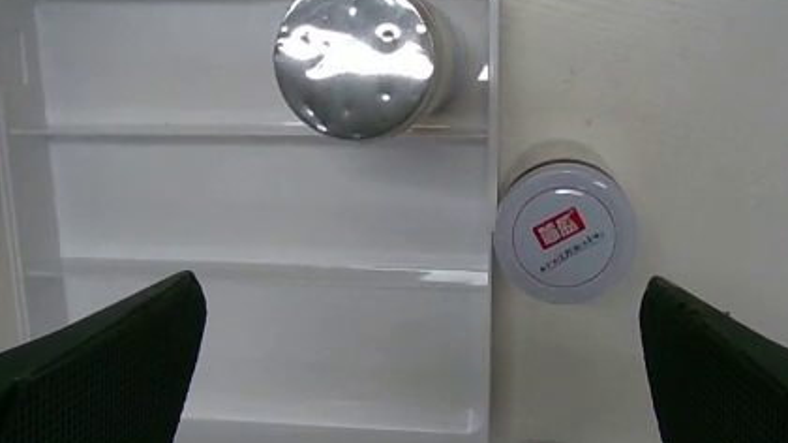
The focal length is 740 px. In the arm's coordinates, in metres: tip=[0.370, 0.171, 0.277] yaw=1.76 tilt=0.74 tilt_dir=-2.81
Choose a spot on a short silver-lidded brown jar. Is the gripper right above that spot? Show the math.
Short silver-lidded brown jar: pixel (364, 66)
Going straight down, the gripper lands at: (496, 171)
Offset right in the image: about -0.038 m
Offset up in the image: about 0.048 m
Image right, in the arm's axes = (cos(yaw), sin(yaw)) = (cos(1.76), sin(1.76)) = (-0.188, 0.982)
Image up, in the arm's axes = (-sin(yaw), cos(yaw)) = (-0.982, -0.188)
Move = offset right * image right + offset up * image up = -0.038 * (-0.188, 0.982) + 0.048 * (-0.982, -0.188) = (-0.040, -0.046) m
New position = tip + move = (0.370, 0.171) + (-0.040, -0.046) = (0.330, 0.125) m
Distance to move = sqrt((-0.040)^2 + (-0.046)^2) = 0.061 m
Lined up (within 0.02 m)? 0.061 >= 0.02, so no
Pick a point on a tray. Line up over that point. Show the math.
Tray: pixel (156, 154)
Going straight down, the gripper lands at: (496, 171)
Offset right in the image: about -0.199 m
Offset up in the image: about 0.002 m
Image right, in the arm's axes = (cos(yaw), sin(yaw)) = (cos(1.76), sin(1.76)) = (-0.188, 0.982)
Image up, in the arm's axes = (-sin(yaw), cos(yaw)) = (-0.982, -0.188)
Move = offset right * image right + offset up * image up = -0.199 * (-0.188, 0.982) + 0.002 * (-0.982, -0.188) = (0.035, -0.196) m
New position = tip + move = (0.370, 0.171) + (0.035, -0.196) = (0.405, -0.025) m
Distance to move = sqrt(0.035^2 + (-0.196)^2) = 0.199 m
Lined up before moving (within 0.02 m)? 0.199 >= 0.02, so no
